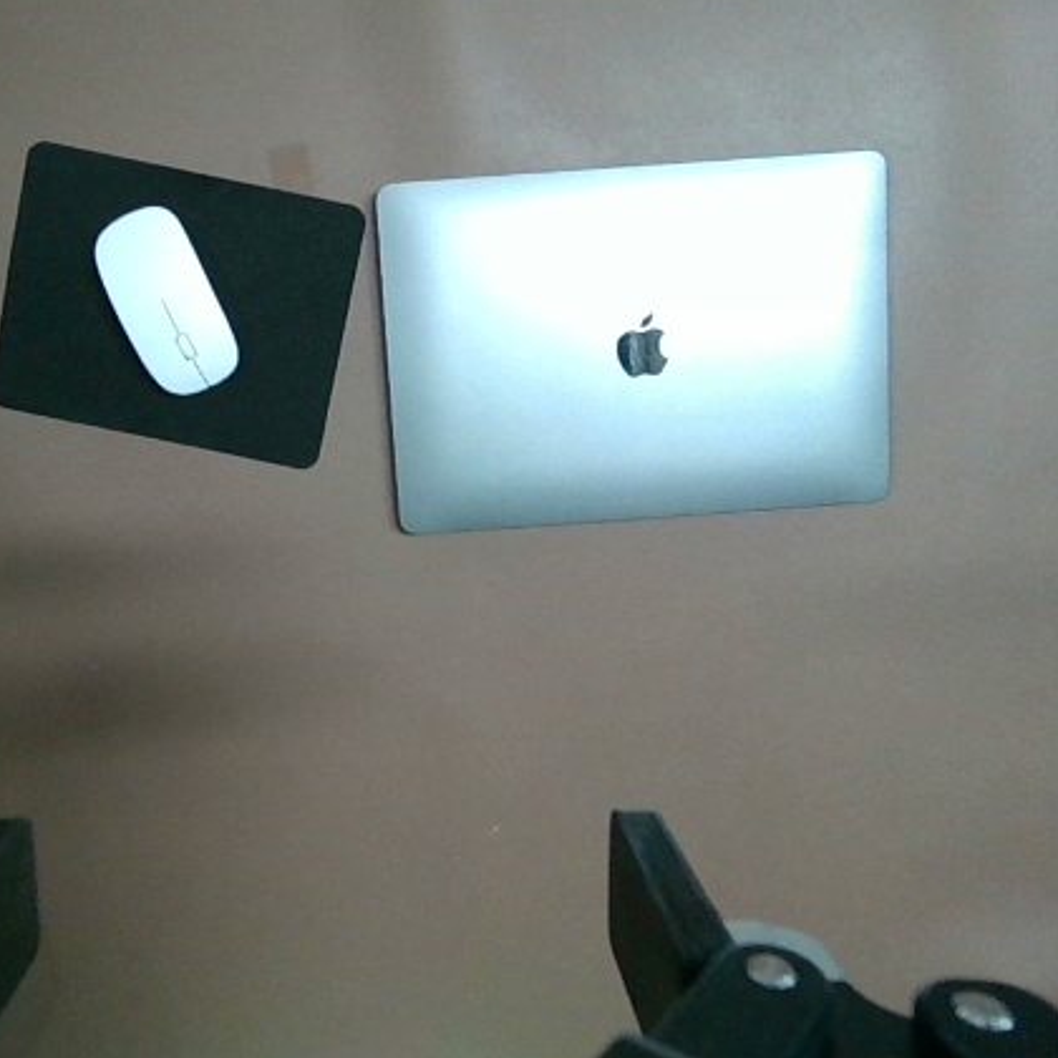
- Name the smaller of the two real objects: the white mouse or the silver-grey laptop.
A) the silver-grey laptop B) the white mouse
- B) the white mouse
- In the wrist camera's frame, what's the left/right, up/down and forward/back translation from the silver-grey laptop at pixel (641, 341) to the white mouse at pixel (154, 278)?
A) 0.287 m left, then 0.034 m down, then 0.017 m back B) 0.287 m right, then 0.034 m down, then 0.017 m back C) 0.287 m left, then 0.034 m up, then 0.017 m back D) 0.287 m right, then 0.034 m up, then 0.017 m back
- C) 0.287 m left, then 0.034 m up, then 0.017 m back
